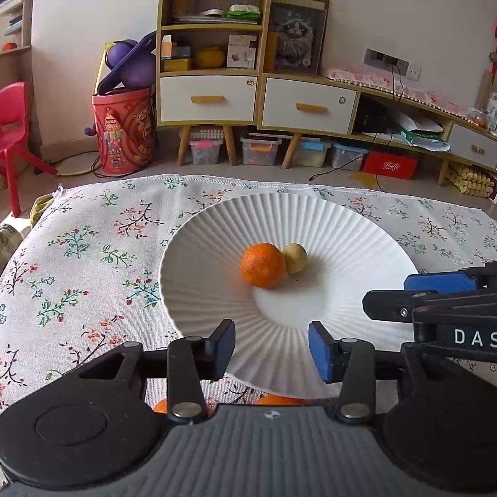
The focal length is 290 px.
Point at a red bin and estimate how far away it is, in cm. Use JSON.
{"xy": [124, 130], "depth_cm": 91.1}
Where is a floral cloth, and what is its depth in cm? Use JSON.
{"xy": [89, 245], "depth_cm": 24.8}
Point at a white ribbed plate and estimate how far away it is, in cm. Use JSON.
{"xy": [357, 245], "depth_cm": 26.4}
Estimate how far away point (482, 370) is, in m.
0.200
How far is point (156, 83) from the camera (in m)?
0.817
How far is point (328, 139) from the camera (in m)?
1.142
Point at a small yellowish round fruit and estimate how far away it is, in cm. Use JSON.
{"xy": [294, 258], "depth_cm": 23.9}
